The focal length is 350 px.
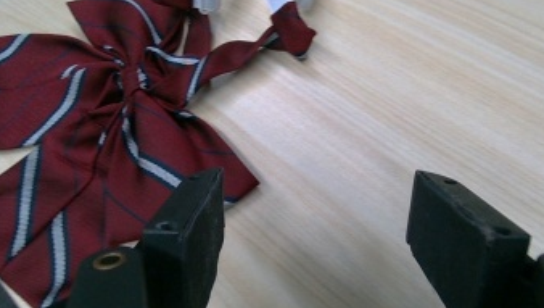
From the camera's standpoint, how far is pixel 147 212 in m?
0.136

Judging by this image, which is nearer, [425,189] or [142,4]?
[425,189]

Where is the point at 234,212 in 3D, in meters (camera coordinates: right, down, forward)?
(-0.015, 0.023, 0.136)

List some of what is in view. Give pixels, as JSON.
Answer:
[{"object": "bow tie", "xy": [94, 126]}]

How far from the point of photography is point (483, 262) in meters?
0.064

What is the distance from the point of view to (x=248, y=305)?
0.122 metres

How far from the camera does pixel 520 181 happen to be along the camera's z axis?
5.05 inches

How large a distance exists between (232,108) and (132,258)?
100mm

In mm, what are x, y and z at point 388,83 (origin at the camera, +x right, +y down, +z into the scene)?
(51, -31, 152)

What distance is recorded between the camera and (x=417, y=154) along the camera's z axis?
0.450 feet

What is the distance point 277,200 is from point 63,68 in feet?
0.392

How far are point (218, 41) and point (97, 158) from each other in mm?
77

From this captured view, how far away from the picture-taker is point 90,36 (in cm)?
17.1

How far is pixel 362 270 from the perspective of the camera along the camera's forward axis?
0.401ft

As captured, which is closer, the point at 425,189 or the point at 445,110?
the point at 425,189

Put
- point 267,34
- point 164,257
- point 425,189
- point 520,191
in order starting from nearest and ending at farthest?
1. point 164,257
2. point 425,189
3. point 520,191
4. point 267,34

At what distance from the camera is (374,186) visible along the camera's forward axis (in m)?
0.134

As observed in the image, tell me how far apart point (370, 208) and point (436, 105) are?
5.4 centimetres
